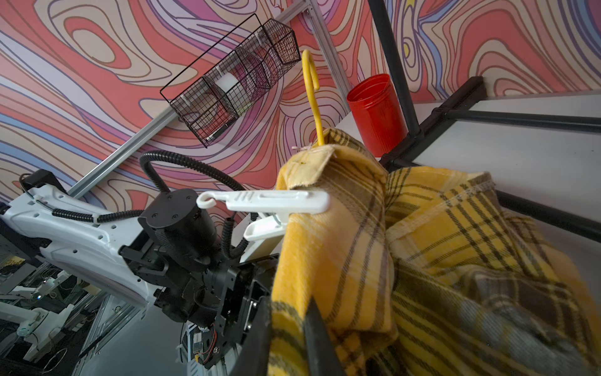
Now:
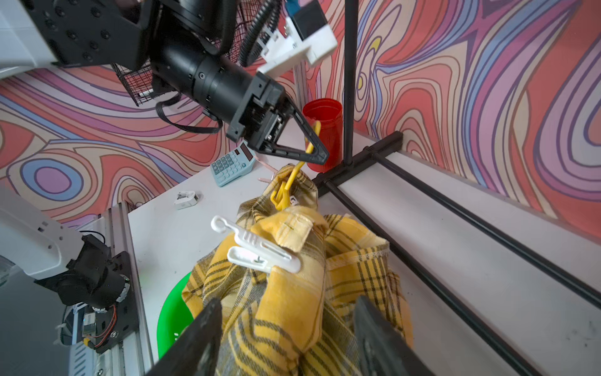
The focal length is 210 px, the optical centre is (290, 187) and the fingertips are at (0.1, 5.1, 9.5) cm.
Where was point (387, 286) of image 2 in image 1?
[509, 231]
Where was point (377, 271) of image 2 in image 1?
[482, 212]
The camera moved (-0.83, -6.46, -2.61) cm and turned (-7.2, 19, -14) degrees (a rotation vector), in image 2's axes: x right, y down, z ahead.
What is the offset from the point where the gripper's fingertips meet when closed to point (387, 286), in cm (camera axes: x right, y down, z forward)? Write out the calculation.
In image 1: (509, 231)
Lens distortion: small, but non-square pixels can throw off triangulation
Estimated depth ~ 24.6 cm
Right of the camera ~ 11.4 cm
Down from the camera ~ 10.8 cm
Offset = (right, down, depth) - fingertips = (11.4, 10.8, 24.6) - (0.1, 5.1, 9.5) = (11.3, 5.7, 15.1) cm
Is that point where the fingertips would close? no
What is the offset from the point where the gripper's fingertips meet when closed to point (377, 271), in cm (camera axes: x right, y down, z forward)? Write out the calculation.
In image 1: (482, 212)
Lens distortion: small, but non-square pixels can throw off triangulation
Estimated depth ~ 24.2 cm
Right of the camera ~ 10.1 cm
Down from the camera ~ 8.9 cm
Offset = (right, down, depth) - fingertips = (10.1, 8.9, 24.2) - (0.1, 5.1, 9.5) = (10.0, 3.8, 14.7) cm
Is that point where the fingertips would close? no
